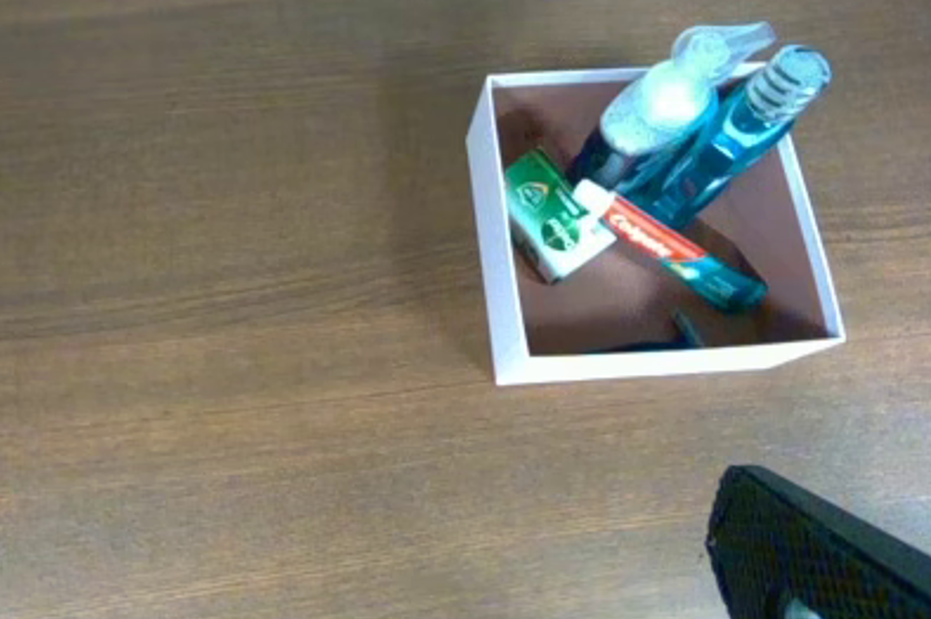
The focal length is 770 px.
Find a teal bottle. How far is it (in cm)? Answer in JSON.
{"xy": [762, 107], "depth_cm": 43.2}
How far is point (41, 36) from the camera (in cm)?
62.6
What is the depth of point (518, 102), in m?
0.537
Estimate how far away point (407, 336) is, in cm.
54.2
